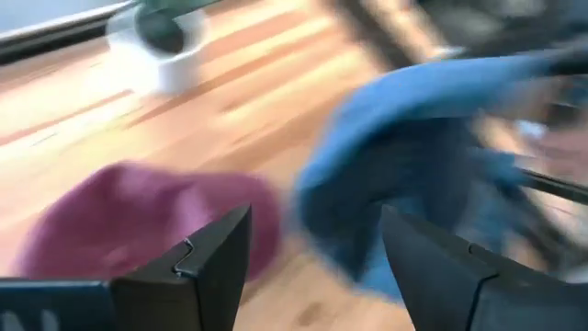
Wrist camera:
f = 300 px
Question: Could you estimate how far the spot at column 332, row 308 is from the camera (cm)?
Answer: 39.1 centimeters

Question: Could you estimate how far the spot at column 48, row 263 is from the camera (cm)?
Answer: 27.7 centimeters

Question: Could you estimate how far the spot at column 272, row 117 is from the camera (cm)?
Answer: 45.6 centimeters

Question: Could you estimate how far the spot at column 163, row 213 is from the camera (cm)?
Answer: 33.5 centimeters

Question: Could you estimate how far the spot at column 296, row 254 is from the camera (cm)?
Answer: 39.9 centimeters

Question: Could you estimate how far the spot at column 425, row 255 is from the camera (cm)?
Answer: 7.8 centimeters

